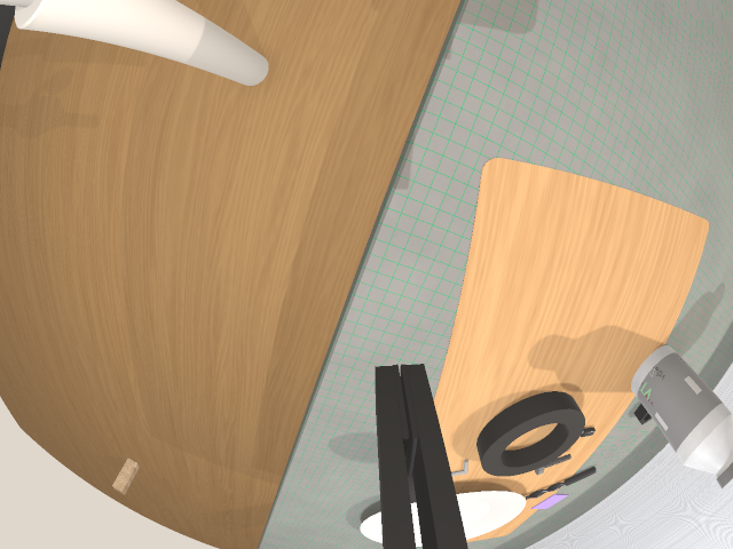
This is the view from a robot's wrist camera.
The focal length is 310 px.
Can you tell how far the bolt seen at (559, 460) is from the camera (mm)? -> approx. 277 millimetres
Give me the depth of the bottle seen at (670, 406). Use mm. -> approx. 172 millimetres
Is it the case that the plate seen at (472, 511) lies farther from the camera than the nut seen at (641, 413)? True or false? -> true
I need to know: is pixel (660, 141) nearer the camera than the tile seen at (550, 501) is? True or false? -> true
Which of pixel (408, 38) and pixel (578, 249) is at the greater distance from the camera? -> pixel (408, 38)
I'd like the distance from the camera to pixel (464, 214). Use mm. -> approx. 174 millimetres
